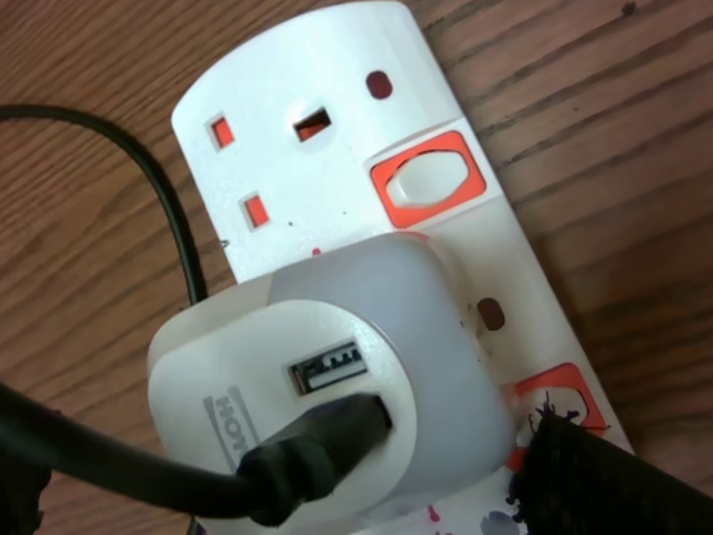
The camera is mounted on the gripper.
the white adapter near (325, 331) vertical displacement from TCP boresight, wrist camera (cm): up by 2.7
the white adapter near (325, 331) lateral displacement relative to the gripper (cm): right by 0.6
